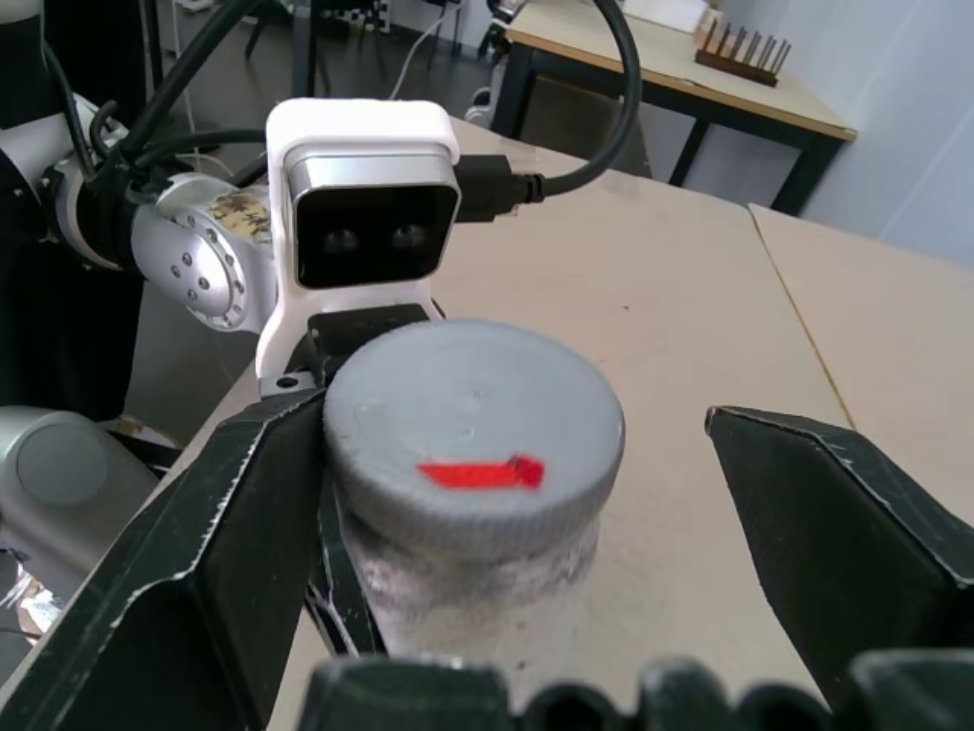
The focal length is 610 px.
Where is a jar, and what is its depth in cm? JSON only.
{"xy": [475, 434], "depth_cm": 9.3}
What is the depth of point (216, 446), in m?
0.071
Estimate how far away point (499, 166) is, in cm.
19.1
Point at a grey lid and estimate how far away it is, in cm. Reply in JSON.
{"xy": [451, 392], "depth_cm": 10.1}
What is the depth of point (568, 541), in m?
0.091
